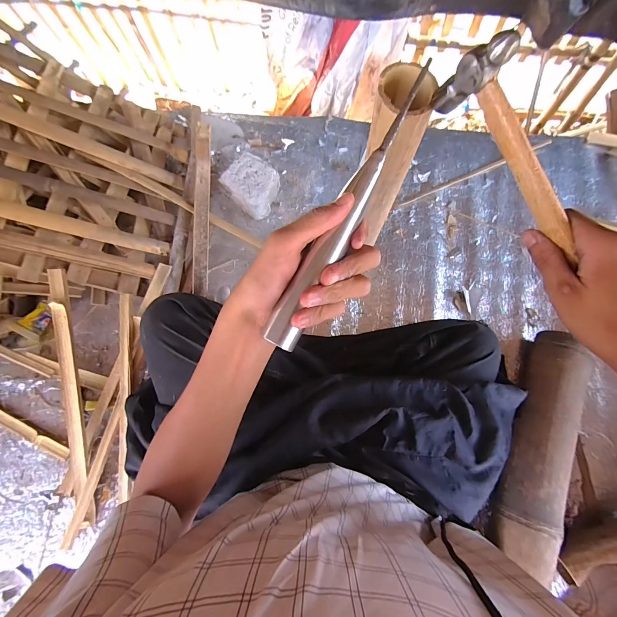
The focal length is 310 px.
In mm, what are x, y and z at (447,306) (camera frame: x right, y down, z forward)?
(342, -5, 769)

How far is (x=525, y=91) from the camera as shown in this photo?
1.33 meters

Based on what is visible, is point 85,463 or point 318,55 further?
point 318,55

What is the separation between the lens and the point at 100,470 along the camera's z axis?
63.7cm

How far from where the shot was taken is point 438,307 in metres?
0.77

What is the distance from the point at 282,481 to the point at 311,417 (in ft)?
0.34

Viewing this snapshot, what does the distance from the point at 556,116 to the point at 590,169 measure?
83.4 cm

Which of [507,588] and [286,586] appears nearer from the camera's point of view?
[286,586]

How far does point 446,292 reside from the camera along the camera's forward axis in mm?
779

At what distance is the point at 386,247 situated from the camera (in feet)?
2.65

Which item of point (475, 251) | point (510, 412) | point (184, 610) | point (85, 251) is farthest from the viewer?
point (475, 251)

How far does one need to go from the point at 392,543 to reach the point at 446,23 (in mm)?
1599

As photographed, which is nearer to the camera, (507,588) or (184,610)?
(184,610)

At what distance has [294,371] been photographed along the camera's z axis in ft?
1.98

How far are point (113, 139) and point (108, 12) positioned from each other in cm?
103.9

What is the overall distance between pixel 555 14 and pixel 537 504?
1.30m

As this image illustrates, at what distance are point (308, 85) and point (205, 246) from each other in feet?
3.27

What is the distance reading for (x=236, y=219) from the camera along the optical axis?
82.6 centimetres

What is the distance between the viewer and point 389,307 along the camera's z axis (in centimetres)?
77.0

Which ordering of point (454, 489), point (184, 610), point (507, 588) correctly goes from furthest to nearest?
point (454, 489) > point (507, 588) > point (184, 610)

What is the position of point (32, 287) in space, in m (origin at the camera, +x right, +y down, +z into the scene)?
(-0.626, -0.047, 0.712)

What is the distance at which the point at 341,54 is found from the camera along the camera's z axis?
3.699 ft

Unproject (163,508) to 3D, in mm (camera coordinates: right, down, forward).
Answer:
(-144, 200, 313)
